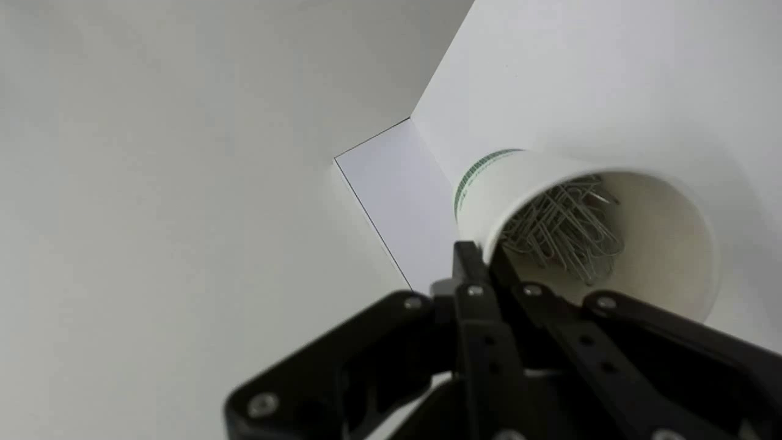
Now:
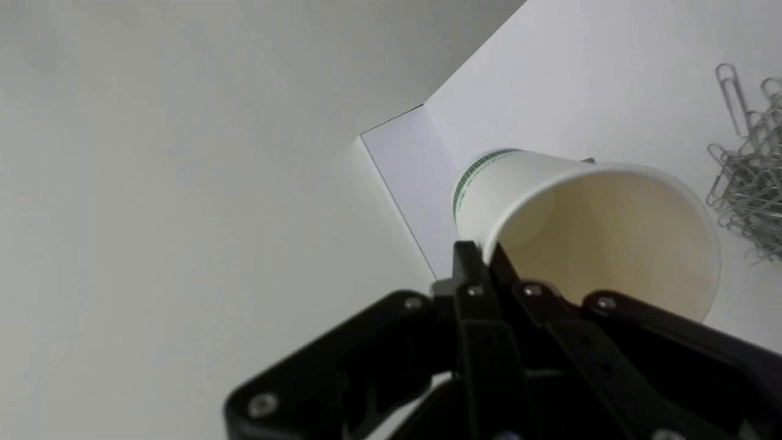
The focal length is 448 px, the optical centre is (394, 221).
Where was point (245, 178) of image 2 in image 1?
[203, 214]
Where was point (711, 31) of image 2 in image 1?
out of view
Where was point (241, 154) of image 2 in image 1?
[198, 188]
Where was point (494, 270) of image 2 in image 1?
on the gripper
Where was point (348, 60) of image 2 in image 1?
[320, 72]
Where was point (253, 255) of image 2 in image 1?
[215, 302]
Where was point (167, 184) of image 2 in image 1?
[115, 226]
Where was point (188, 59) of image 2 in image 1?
[137, 84]
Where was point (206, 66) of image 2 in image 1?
[157, 90]
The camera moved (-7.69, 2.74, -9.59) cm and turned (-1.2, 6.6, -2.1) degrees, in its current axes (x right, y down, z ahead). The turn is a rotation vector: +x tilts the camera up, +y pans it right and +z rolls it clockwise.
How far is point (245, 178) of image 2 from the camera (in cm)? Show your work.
In image 1: (203, 214)
Lens distortion: small
With the camera's turn undone = (203, 214) rotated by (1.2, -6.6, 2.1) degrees = (139, 196)
Shift in x = 139 − 245 = -106 px
Pixels from centre = 139 − 394 = -255 px
Depth = (focal length × move right − pixels from centre × move ahead) ÷ shift = (448 × (-7.69) − (-255) × (-9.59)) ÷ (-106) = (-3445.12 − 2445.45) ÷ (-106) = -5890.57 ÷ (-106) = 55.6 cm
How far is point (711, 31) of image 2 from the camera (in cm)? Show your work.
In image 1: out of view, so can't triangulate
Estimated depth ≈ 26.0 cm
